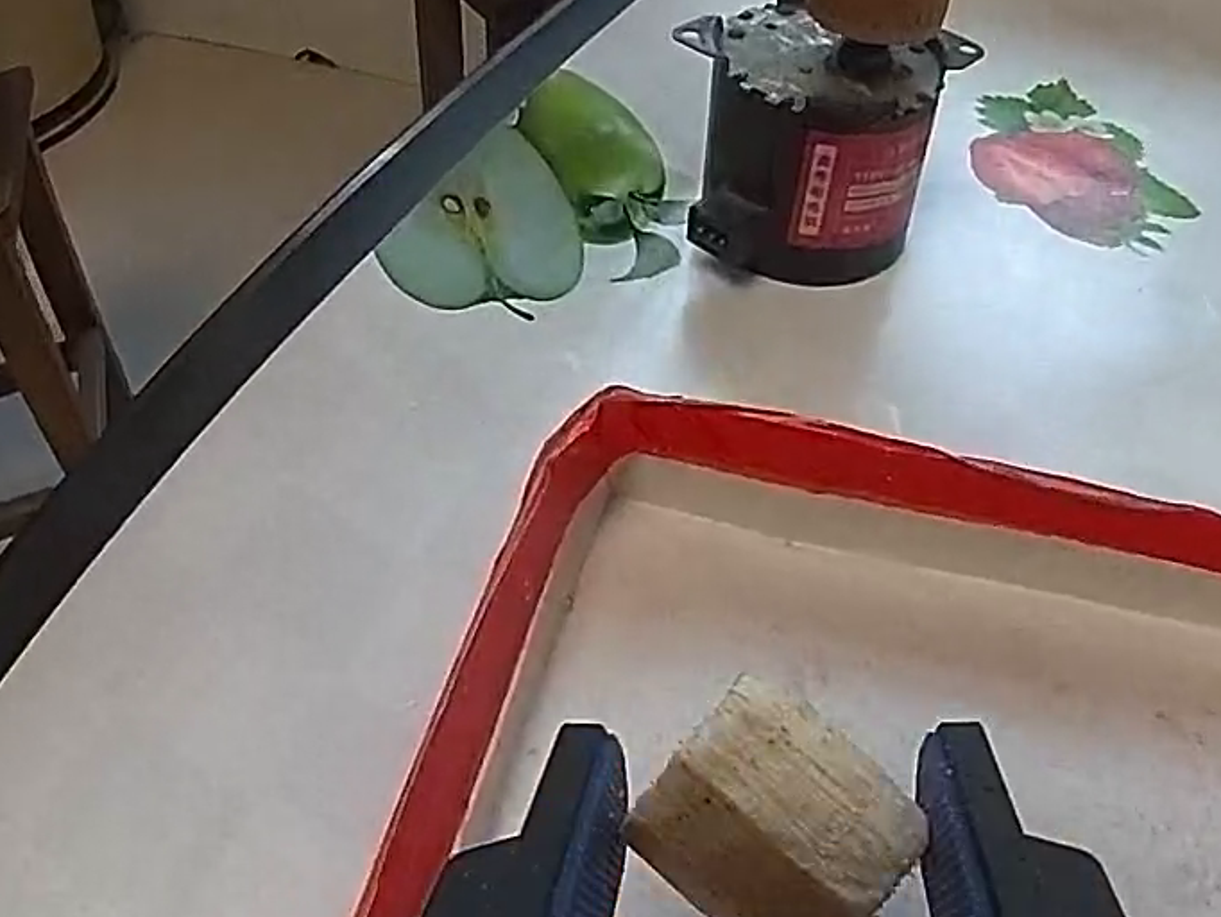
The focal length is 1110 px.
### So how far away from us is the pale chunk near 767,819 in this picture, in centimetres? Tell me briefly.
From the lens, the pale chunk near 767,819 is about 10.5 centimetres away.

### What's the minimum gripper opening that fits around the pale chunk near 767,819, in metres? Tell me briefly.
For the pale chunk near 767,819, the width is 0.026 metres.

